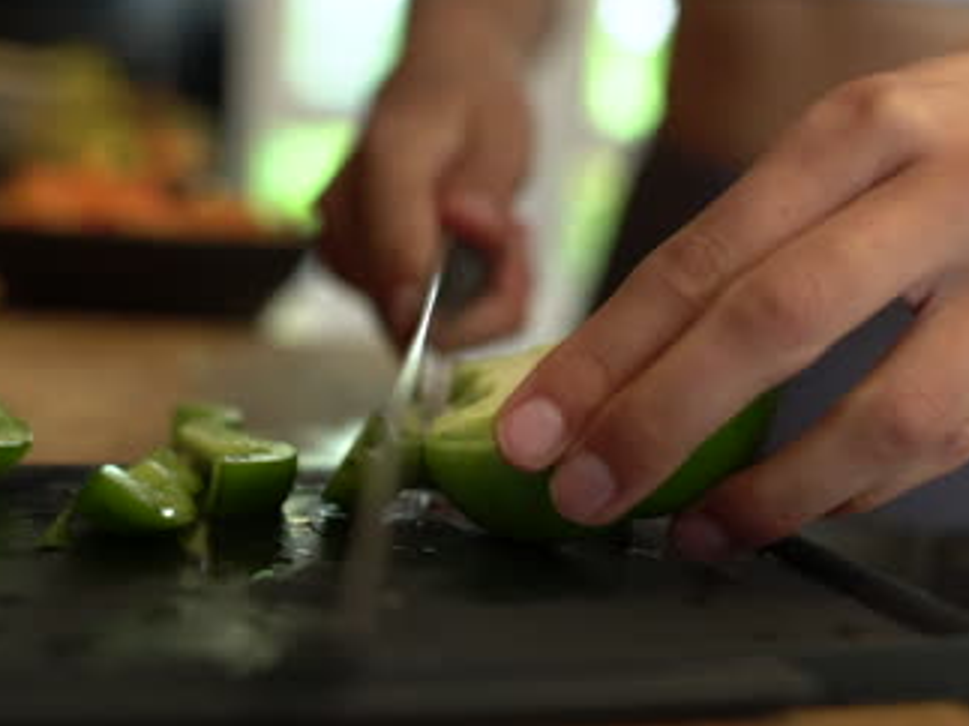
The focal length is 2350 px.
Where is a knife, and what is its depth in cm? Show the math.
Location: (391, 424)
Opposite edges: (343, 631), (460, 241)
Size in the image = √((460 − 343)² + (631 − 241)²) = 407 px
Actual size ≈ 11.9 cm
Distance = focal length × actual size ÷ size in the image = 2350 × 11.9 ÷ 407 = 68.7 cm
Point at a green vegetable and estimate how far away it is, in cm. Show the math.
Location: (529, 493)
Opposite edges: (424, 451), (745, 463)
Size in the image = √((745 − 424)² + (463 − 451)²) = 321 px
Actual size ≈ 9.0 cm
Distance = focal length × actual size ÷ size in the image = 2350 × 9.0 ÷ 321 = 65.9 cm
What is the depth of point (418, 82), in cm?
94.3
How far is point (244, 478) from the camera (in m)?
0.670
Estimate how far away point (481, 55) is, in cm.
96.6
